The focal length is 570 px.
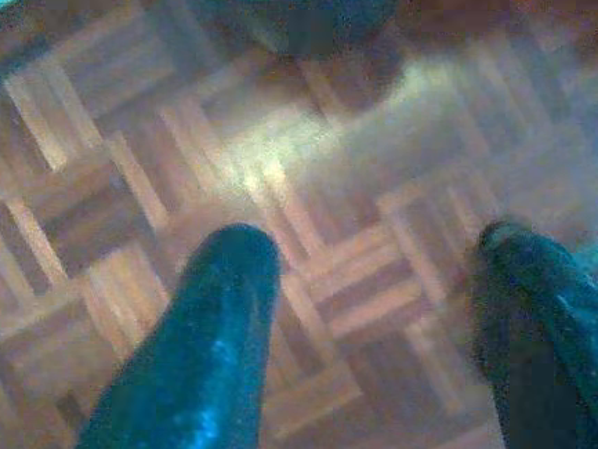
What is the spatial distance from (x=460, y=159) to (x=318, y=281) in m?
0.210

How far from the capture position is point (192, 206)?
64.5 cm

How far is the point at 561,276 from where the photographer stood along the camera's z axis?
7.4 cm

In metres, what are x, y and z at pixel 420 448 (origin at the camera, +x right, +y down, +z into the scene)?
(0.140, 0.259, 0.631)

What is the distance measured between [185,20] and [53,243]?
0.298m

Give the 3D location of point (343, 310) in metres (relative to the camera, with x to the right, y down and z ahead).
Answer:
(0.050, 0.098, 0.635)

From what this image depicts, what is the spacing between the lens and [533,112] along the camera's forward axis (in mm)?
600

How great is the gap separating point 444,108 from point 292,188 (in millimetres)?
191

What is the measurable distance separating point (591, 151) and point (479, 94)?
139mm

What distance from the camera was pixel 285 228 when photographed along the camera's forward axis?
0.637m

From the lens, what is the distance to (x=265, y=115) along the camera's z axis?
63.3 centimetres

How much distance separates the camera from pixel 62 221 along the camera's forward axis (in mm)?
660

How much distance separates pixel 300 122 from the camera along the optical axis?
62.9 centimetres

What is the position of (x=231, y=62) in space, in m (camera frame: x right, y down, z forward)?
(-0.076, -0.181, 0.633)

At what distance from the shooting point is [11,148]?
66.0cm

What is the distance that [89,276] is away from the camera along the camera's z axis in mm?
661

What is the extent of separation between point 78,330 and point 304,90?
1.254 ft

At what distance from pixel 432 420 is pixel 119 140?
18.92 inches
